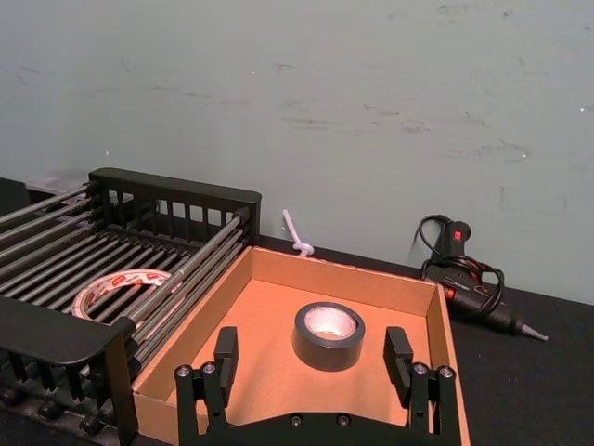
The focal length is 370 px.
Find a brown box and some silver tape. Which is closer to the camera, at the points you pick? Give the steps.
Brown box: at (269, 325), depth ≈ 33.8 cm
Silver tape: at (324, 353), depth ≈ 28.2 cm
Depths: 28.2 < 33.8
Answer: silver tape
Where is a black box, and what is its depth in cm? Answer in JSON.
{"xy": [175, 184], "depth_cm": 41.3}
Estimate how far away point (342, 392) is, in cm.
27.4
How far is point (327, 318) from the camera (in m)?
0.32
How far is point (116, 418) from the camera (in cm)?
21.0
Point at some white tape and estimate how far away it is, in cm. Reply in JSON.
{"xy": [111, 280], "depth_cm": 34.5}
